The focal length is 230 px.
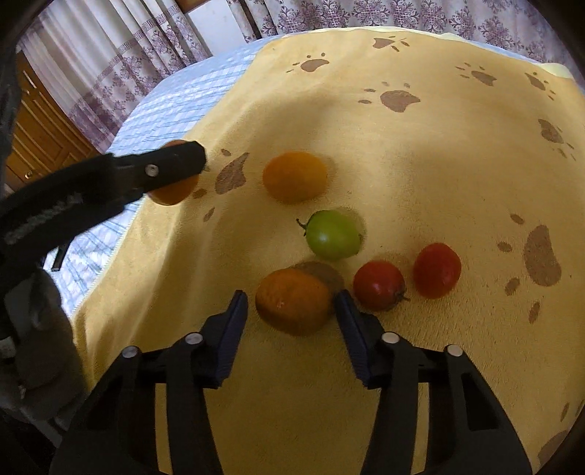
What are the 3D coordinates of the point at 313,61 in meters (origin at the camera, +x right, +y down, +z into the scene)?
(0.034, -0.261, 0.251)

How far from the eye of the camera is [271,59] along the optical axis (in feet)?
0.96

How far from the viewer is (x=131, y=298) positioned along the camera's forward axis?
166 mm

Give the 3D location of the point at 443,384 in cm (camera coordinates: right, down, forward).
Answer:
(5.1, 4.8, 5.0)

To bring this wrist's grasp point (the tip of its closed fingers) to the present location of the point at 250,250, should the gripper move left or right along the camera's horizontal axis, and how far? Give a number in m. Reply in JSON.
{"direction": "left", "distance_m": 0.028}

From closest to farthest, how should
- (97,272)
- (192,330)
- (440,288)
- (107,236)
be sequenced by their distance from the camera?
(440,288) < (192,330) < (97,272) < (107,236)

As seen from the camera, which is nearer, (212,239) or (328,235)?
(328,235)

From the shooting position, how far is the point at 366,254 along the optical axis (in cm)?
12.6

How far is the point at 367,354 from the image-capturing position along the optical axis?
6.9cm

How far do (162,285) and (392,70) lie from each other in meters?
0.33

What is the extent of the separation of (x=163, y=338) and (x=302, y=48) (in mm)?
437

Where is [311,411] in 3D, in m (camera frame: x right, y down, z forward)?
(0.012, 0.093, 0.095)

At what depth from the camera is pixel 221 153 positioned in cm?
20.0

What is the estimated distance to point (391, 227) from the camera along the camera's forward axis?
0.414 feet

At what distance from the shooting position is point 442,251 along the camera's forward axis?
9.3cm

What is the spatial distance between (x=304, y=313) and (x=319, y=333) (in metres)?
0.02

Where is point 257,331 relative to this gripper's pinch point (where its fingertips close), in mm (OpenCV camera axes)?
(-21, 19, -3)

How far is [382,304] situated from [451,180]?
0.326ft

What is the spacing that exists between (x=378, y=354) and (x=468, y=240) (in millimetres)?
93

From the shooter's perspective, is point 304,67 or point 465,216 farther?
point 304,67

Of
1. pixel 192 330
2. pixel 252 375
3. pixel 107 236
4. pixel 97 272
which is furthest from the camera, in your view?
pixel 107 236

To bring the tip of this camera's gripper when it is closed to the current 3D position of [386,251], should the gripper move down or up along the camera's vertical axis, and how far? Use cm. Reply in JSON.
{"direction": "up", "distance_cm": 3.0}

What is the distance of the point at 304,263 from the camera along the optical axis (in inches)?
5.37

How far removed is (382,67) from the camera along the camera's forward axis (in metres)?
0.20

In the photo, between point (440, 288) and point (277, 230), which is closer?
point (440, 288)

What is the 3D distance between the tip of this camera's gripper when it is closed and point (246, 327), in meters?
0.03

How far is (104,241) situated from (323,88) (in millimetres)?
350
